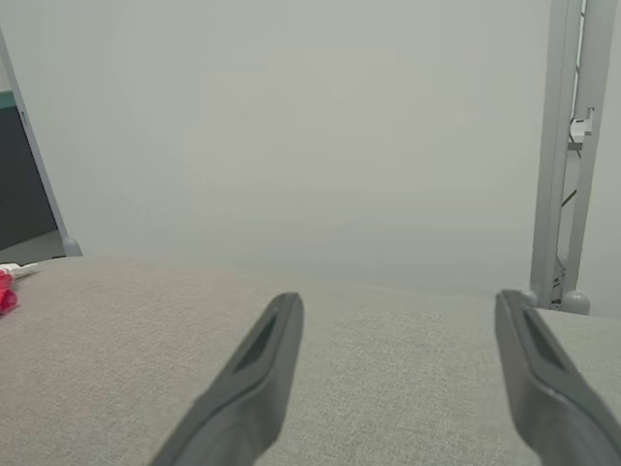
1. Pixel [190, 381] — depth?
13.6in.
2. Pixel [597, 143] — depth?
22.6in.
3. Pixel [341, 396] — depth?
12.0in.
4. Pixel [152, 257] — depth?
40.9in.
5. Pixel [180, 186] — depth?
36.8in.
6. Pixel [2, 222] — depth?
74.9in.
